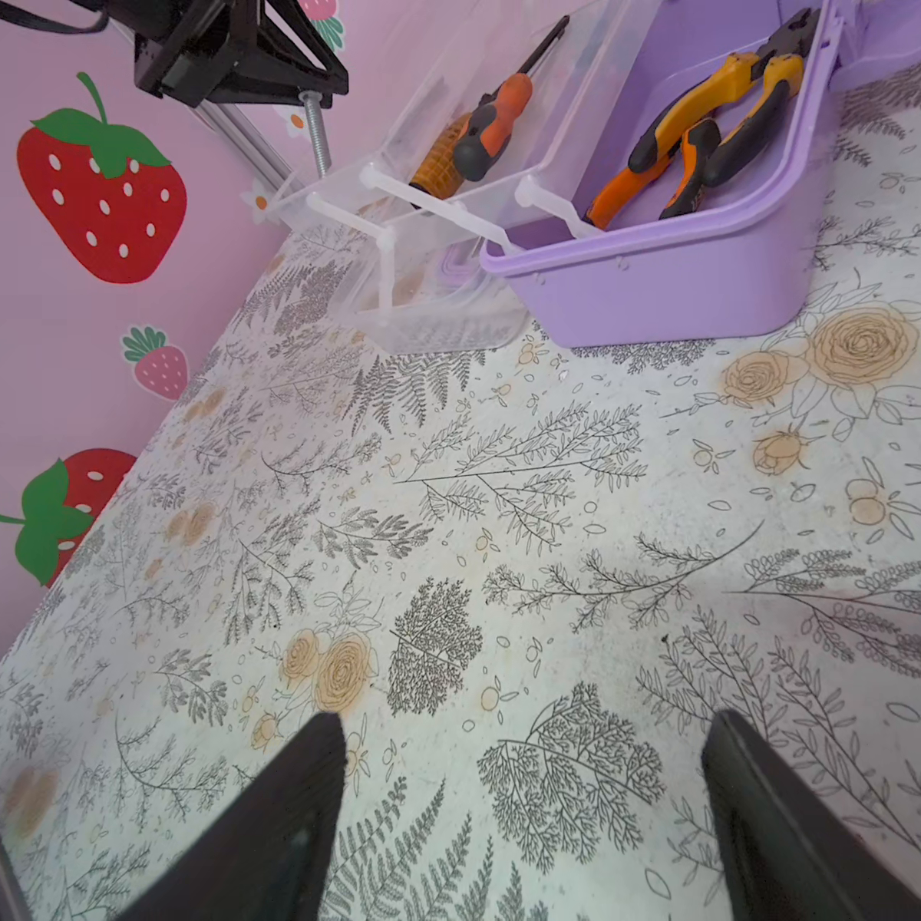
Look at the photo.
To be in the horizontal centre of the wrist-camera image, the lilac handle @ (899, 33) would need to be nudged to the left.
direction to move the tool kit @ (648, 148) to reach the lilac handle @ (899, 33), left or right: right
